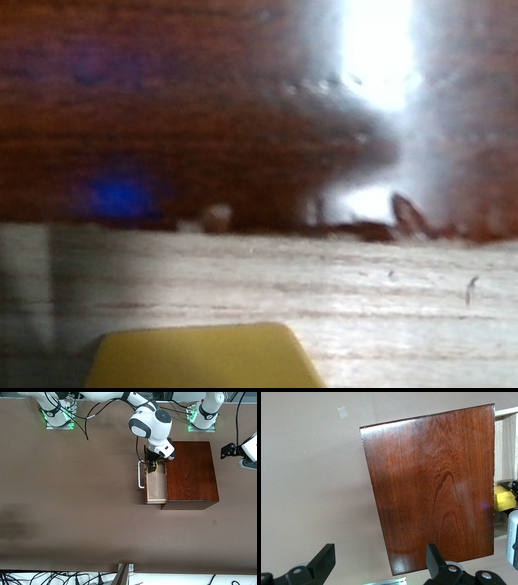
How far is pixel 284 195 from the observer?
67 millimetres

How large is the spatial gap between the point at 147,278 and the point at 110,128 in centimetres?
9.6

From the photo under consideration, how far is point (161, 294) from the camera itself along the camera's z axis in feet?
0.513

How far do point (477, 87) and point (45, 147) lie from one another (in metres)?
0.046

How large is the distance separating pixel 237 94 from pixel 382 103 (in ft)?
0.051

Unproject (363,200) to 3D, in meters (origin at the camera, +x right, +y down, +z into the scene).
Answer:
(0.011, 0.001, 0.068)

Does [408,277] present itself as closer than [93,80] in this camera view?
No

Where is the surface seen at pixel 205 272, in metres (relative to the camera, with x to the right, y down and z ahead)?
(-0.014, 0.020, 0.157)

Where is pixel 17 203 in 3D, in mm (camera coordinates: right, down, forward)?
(-25, 1, 65)

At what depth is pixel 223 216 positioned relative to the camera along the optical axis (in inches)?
2.63

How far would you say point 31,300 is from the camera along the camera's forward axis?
153 millimetres

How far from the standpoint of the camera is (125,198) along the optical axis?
0.216ft

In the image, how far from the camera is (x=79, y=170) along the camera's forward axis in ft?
0.214

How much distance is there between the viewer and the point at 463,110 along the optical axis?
0.224 ft

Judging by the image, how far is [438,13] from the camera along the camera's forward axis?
6.7cm

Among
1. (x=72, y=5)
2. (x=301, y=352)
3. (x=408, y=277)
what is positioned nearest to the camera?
(x=72, y=5)

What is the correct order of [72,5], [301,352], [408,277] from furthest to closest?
1. [408,277]
2. [301,352]
3. [72,5]

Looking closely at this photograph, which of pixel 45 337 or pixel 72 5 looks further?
pixel 45 337

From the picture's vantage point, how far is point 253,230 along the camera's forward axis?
68mm

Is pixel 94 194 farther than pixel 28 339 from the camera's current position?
No

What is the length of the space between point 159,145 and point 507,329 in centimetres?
13.8
